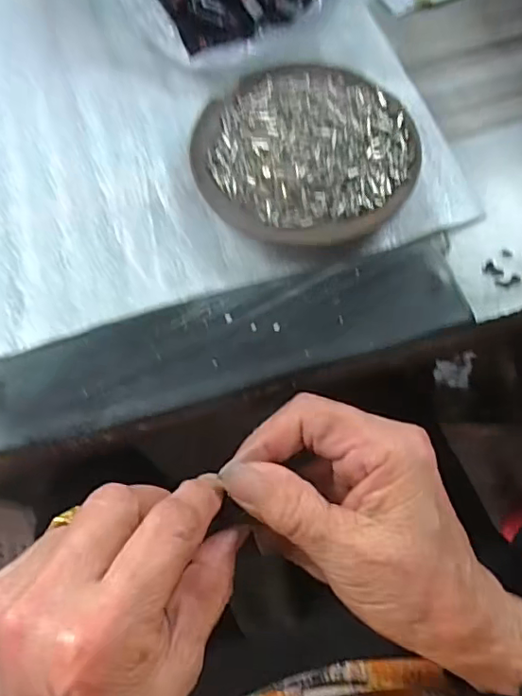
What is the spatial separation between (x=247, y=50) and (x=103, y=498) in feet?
0.829

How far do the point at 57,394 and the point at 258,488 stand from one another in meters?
0.103

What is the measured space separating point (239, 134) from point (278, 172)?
0.033 meters

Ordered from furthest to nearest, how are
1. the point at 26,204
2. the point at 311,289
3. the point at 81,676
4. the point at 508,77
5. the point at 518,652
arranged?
the point at 508,77, the point at 26,204, the point at 311,289, the point at 518,652, the point at 81,676

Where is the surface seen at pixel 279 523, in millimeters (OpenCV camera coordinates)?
(7, 63, 195)

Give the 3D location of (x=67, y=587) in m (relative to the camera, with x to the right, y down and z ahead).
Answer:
(-0.059, 0.073, 0.164)

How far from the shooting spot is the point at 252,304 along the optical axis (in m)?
0.256

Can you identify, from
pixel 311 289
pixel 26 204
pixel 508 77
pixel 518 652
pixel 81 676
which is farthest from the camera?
pixel 508 77

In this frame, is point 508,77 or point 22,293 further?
point 508,77

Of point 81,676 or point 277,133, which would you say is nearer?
point 81,676

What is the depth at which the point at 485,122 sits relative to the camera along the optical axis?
1.012 feet

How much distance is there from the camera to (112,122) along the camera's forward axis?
301 millimetres

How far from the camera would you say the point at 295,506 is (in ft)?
0.641

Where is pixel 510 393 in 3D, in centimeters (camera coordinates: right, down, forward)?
(40.6, 7.5, 88.1)

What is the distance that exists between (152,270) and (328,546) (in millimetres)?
157

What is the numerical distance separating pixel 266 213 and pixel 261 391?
8.9cm

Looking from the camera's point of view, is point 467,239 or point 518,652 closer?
point 518,652

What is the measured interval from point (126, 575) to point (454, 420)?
2.823 ft

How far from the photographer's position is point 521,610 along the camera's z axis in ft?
0.694

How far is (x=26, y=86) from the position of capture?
313mm

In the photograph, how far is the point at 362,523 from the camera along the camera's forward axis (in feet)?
0.645

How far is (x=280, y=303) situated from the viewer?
0.838ft

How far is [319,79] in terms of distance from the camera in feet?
0.930
